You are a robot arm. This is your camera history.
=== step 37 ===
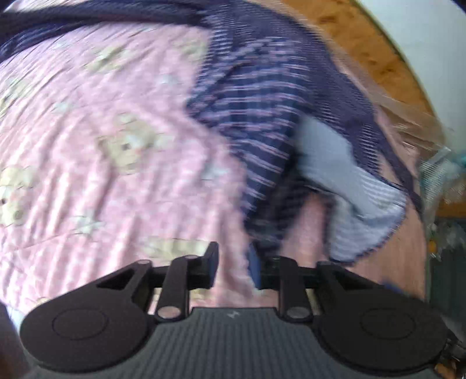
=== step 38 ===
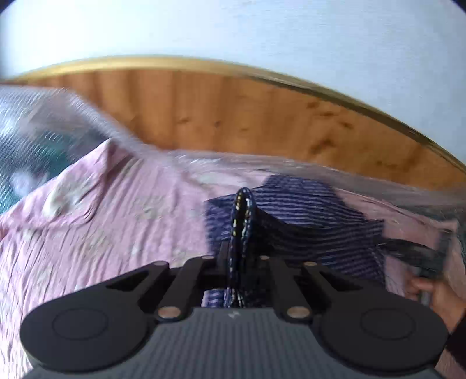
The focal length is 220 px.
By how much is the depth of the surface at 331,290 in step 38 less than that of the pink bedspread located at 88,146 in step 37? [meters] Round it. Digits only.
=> 0.07
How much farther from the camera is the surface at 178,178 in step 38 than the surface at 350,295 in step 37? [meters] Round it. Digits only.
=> 0.37
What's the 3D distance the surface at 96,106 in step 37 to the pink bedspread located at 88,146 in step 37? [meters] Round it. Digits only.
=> 0.04
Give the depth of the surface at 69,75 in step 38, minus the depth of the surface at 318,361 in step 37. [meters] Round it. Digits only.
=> 0.25
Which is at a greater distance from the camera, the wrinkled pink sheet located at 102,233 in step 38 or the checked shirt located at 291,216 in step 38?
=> checked shirt
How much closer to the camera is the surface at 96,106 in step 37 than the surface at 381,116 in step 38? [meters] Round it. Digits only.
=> 0.19
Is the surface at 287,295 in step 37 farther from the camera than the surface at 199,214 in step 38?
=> no
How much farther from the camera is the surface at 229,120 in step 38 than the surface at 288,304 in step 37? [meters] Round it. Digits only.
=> 0.33
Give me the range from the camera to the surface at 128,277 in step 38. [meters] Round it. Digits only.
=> 0.08
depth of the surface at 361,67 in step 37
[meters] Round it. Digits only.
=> 0.51
